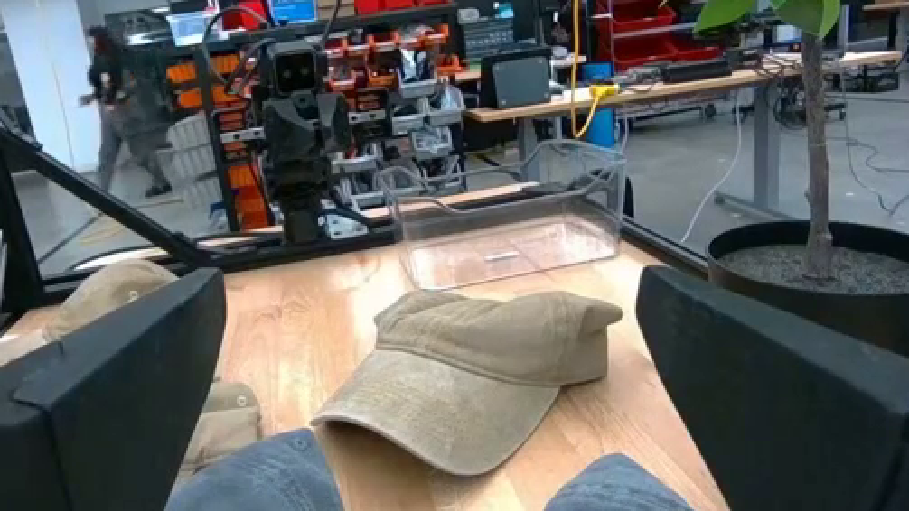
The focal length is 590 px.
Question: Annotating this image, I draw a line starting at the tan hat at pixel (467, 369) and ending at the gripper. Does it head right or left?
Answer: Left.

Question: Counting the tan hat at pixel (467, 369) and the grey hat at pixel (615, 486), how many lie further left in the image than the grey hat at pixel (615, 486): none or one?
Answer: One.

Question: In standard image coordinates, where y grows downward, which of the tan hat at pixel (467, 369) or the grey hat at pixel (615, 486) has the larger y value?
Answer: The grey hat.

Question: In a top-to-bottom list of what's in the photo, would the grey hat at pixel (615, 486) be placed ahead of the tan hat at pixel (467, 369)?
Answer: No.

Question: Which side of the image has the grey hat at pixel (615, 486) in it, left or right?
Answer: Right.

